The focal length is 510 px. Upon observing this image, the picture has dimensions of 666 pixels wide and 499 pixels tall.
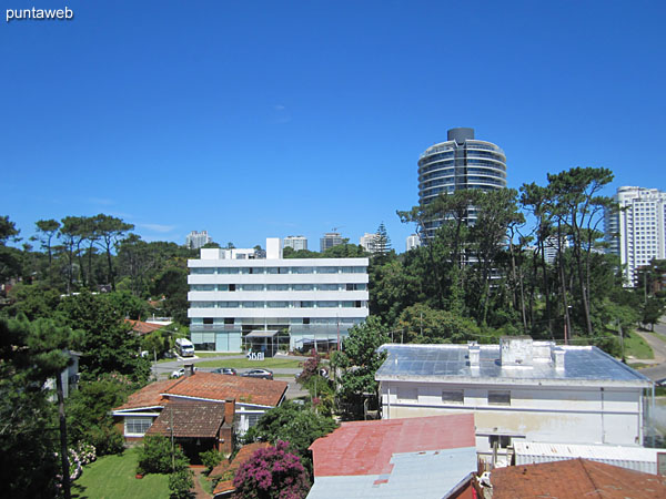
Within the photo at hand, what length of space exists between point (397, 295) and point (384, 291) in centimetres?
306

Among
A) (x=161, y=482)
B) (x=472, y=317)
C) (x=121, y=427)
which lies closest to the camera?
(x=161, y=482)

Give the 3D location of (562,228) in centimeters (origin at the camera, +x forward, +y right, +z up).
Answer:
(4544, 2049, 184)

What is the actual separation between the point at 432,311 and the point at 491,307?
30.0ft

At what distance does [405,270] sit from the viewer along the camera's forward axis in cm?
5962

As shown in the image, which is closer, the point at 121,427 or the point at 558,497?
the point at 558,497

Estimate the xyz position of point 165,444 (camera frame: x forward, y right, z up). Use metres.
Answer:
(21.33, -7.01, -8.18)

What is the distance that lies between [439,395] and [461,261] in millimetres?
39285

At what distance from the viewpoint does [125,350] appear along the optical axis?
32875 millimetres

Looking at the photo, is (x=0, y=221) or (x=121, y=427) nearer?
(x=121, y=427)

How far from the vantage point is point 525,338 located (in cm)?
2395

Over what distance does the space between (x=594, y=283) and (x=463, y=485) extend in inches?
1670

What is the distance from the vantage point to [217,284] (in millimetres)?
56094

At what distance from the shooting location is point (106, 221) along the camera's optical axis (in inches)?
2810

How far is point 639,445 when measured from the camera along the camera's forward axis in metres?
18.5

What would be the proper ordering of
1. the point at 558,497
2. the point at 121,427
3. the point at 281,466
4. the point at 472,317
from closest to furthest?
the point at 558,497
the point at 281,466
the point at 121,427
the point at 472,317

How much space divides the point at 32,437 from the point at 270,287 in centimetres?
3807

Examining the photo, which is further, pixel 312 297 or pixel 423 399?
pixel 312 297

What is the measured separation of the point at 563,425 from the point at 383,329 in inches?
433

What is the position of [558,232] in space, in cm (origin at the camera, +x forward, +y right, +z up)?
(4334, 1926, 147)

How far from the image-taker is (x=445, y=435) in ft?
56.9

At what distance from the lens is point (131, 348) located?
33.4 meters

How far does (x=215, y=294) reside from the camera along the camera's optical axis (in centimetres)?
5591
